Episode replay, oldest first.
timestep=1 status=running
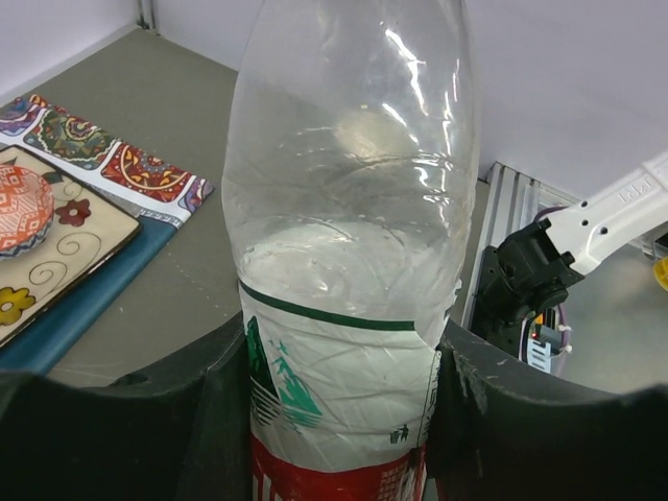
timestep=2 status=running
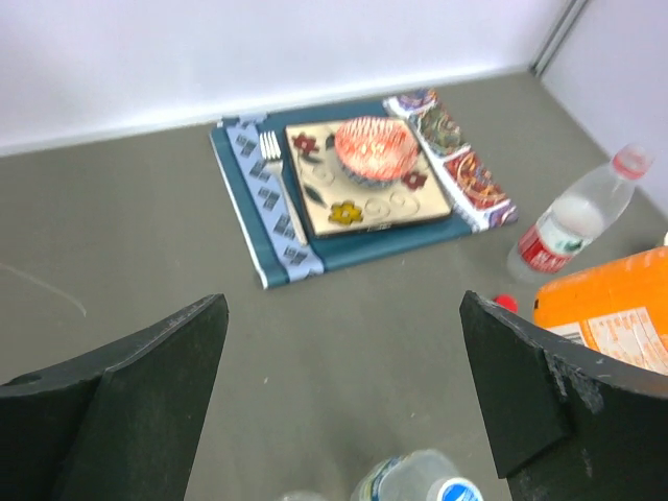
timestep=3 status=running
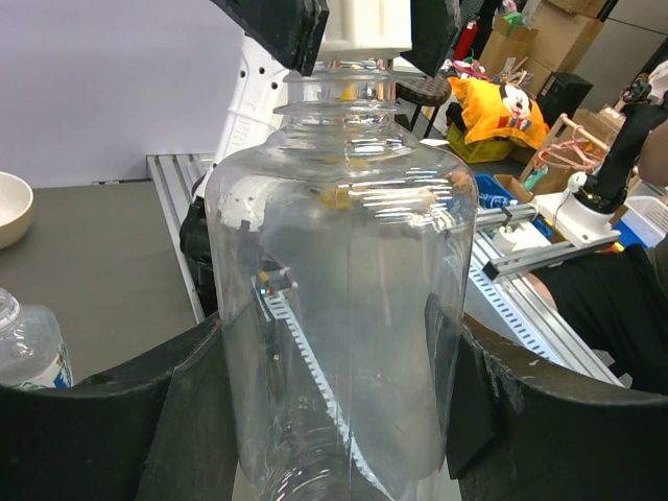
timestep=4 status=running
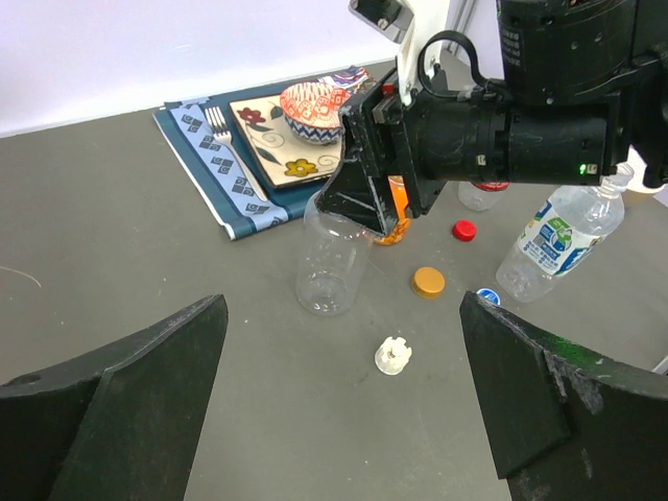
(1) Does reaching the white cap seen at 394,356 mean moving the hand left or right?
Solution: right
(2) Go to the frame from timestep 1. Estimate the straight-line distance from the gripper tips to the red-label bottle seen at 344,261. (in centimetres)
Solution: around 7.5 centimetres
